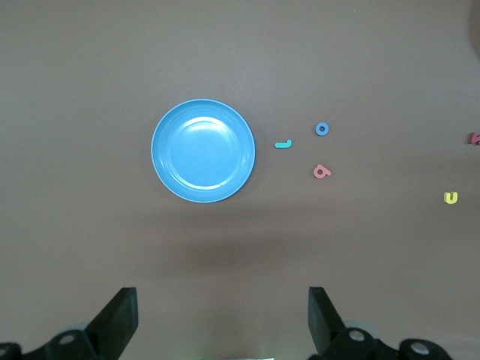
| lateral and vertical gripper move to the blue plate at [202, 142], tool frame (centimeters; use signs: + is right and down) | (-6.8, -10.7) |
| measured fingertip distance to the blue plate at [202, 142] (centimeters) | 43.6 |
